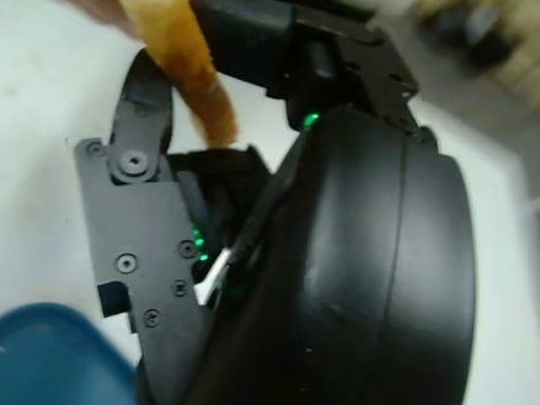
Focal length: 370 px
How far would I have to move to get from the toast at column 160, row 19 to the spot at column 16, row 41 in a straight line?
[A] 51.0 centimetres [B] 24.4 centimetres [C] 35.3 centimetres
B
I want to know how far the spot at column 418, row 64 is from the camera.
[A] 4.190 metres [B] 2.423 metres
B
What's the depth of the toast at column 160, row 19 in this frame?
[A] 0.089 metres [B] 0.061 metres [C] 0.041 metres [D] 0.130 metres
A
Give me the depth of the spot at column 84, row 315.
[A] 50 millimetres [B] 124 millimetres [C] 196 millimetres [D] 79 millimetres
C
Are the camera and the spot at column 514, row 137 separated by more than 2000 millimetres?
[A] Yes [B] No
A
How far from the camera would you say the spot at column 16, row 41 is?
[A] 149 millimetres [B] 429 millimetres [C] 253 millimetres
C
